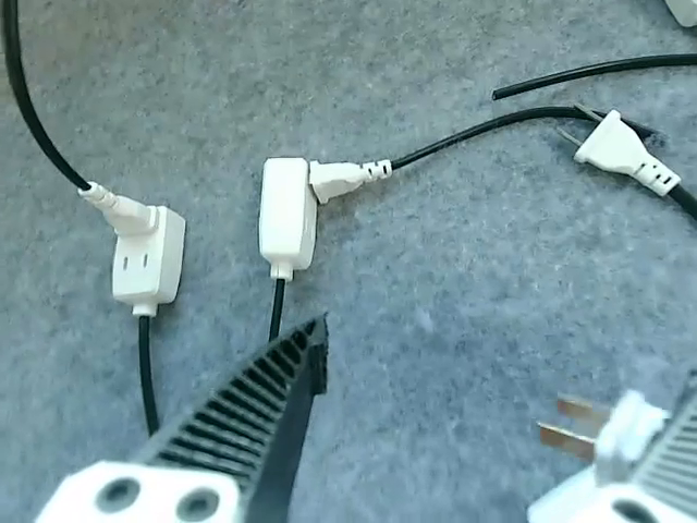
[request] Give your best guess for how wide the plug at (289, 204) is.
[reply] Around 2.5 cm
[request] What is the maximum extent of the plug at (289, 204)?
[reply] Around 5.2 cm
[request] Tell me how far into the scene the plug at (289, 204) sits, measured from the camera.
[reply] Around 21.1 cm
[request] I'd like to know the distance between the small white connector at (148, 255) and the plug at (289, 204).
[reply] Around 7.6 cm
